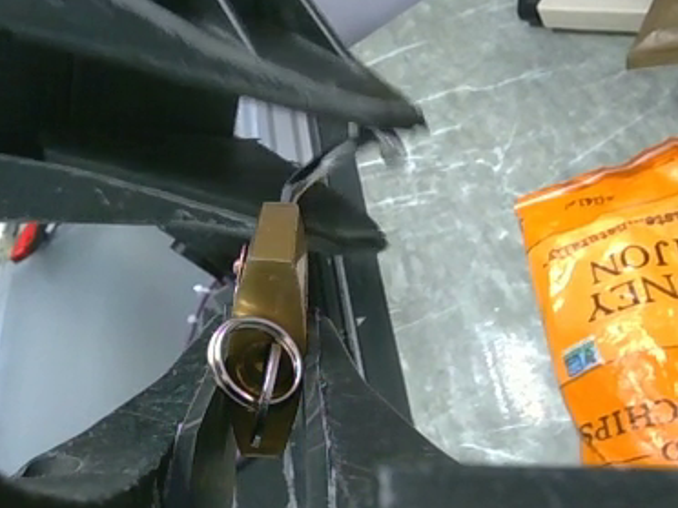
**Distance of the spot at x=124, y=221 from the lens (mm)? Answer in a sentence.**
From the lens, the spot at x=124, y=221 is about 166 millimeters away.

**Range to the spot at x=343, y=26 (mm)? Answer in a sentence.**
The spot at x=343, y=26 is at a depth of 790 millimeters.

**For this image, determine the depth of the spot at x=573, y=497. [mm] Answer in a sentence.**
Along the camera's viewing axis, the spot at x=573, y=497 is 33 millimeters out.

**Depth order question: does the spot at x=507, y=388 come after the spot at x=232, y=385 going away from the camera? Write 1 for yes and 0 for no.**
1

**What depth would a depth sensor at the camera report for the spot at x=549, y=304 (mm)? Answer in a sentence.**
From the viewpoint of this photo, the spot at x=549, y=304 is 456 millimeters away.

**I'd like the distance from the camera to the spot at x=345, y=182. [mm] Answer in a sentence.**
The spot at x=345, y=182 has a depth from the camera of 673 millimeters.

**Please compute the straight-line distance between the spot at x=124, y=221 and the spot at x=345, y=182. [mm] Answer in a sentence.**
Between the spot at x=124, y=221 and the spot at x=345, y=182, the distance is 514 millimeters.

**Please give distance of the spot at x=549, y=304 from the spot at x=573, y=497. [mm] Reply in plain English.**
Straight-line distance, the spot at x=549, y=304 to the spot at x=573, y=497: 441 millimeters.

